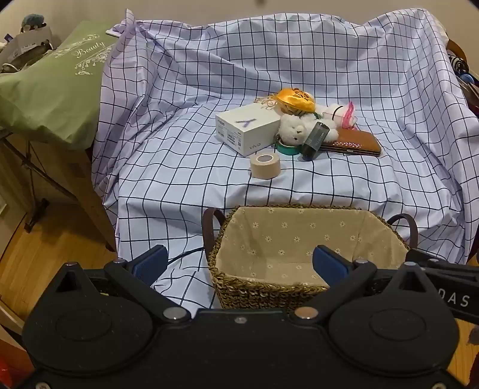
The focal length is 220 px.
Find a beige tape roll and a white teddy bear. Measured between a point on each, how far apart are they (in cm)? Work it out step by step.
Beige tape roll: pixel (265, 166), depth ≈ 33.2 cm
White teddy bear: pixel (295, 129), depth ≈ 38.2 cm
Gap across the image ≈ 9.7 cm
Depth gap = 38.2 − 33.2 = 5.0 cm
Straight-line distance = √(gap across the image² + depth gap²) = √(9.7² + 5.0²) = 10.9 cm
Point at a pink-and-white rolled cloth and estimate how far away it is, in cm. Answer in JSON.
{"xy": [344, 114], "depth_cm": 44.1}
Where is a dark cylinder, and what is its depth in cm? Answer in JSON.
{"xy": [314, 141], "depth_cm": 36.8}
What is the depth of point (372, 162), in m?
0.366
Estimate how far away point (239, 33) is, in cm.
49.6
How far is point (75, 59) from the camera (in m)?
0.320
